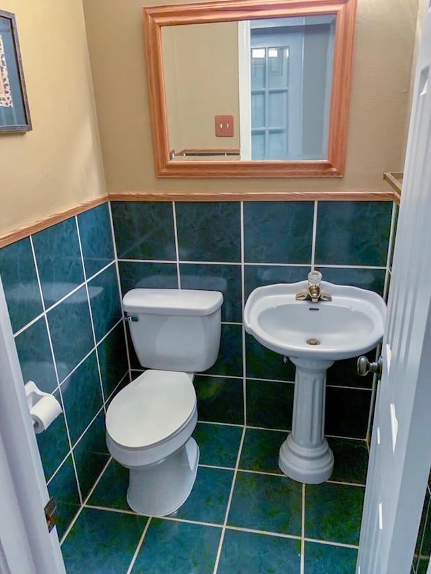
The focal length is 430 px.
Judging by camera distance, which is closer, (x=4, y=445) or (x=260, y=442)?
(x=4, y=445)

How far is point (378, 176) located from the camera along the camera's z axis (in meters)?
1.67

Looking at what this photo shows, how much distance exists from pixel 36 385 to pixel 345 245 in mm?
1286

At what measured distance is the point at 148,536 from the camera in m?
1.68

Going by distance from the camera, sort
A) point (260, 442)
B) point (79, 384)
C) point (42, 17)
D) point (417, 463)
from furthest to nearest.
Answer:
point (260, 442) > point (79, 384) > point (42, 17) > point (417, 463)

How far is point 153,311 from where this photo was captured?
188cm

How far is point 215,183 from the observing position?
1807 millimetres

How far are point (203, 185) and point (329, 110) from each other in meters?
0.57

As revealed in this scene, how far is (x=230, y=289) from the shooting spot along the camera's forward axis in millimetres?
1953

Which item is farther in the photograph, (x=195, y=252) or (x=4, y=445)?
(x=195, y=252)

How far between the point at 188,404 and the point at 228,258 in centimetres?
64

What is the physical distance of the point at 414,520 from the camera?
2.31 ft

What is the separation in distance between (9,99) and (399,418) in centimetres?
132

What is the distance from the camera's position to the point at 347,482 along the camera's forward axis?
1.87 metres

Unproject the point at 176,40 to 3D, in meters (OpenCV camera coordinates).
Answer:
(-0.15, -0.95, 1.66)

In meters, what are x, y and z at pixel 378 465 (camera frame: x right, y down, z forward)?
(0.39, 0.43, 1.03)

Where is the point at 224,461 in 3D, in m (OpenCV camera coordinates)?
(0.04, 0.82, 2.02)

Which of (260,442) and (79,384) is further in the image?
(260,442)

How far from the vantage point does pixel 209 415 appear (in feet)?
7.35

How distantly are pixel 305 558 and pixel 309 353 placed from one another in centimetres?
77

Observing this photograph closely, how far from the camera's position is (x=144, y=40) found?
1657 millimetres

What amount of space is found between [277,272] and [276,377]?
20.7 inches

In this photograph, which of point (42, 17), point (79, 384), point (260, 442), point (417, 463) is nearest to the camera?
point (417, 463)
